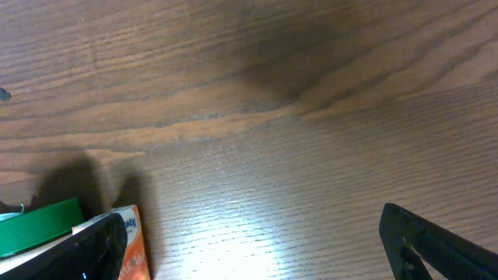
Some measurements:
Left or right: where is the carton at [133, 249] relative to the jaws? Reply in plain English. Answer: left
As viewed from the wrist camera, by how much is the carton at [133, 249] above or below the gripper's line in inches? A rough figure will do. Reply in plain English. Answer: Target offset 4 inches down.
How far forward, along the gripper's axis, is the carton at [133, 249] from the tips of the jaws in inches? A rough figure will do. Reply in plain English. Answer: 3 inches or so.
